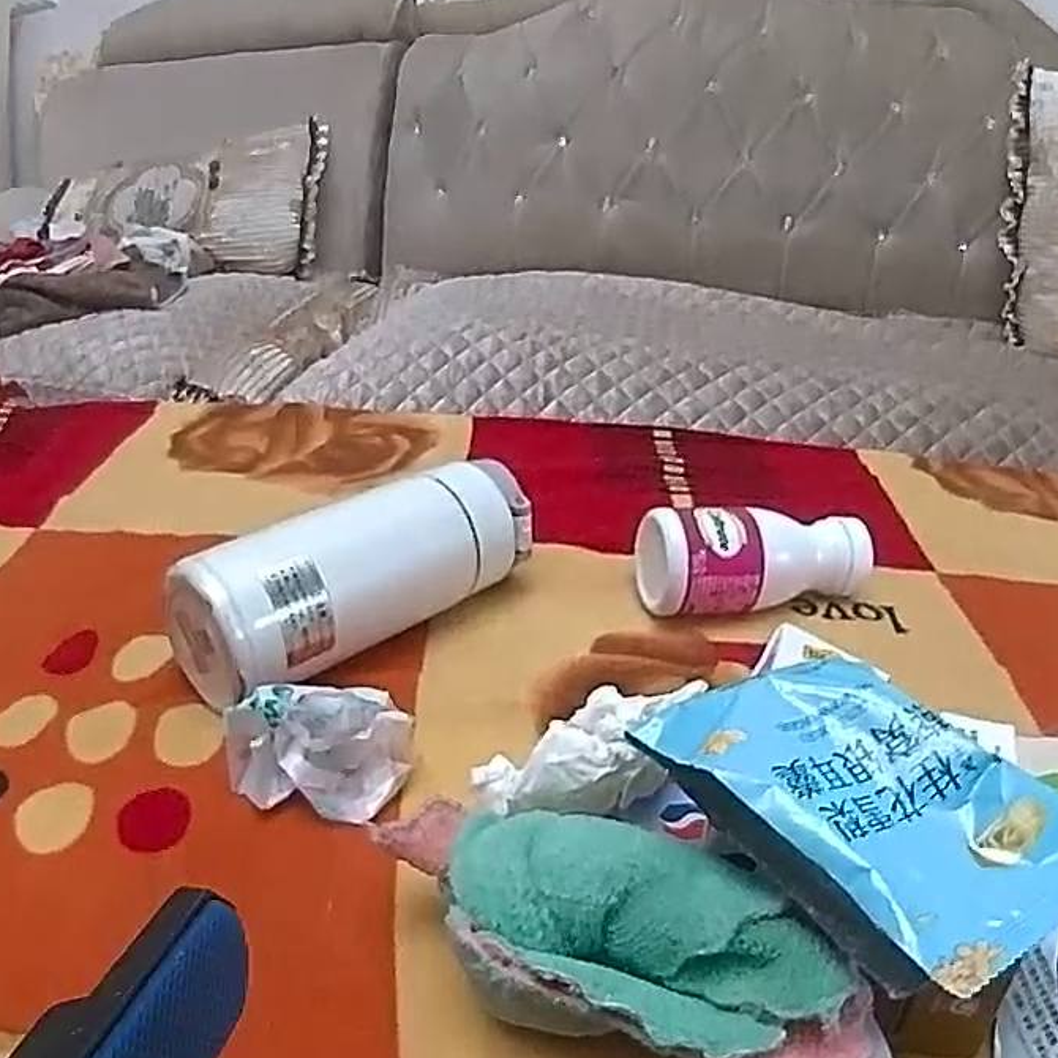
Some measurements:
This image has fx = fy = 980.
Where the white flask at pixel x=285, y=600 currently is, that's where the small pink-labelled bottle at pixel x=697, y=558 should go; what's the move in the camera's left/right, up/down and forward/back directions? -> Left by 15.8 cm / down by 2.1 cm / back by 7.8 cm
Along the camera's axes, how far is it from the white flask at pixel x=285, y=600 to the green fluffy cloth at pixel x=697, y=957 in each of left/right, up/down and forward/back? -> Right by 14.9 cm / down by 9.4 cm / back by 11.3 cm
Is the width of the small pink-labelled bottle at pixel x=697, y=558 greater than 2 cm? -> Yep
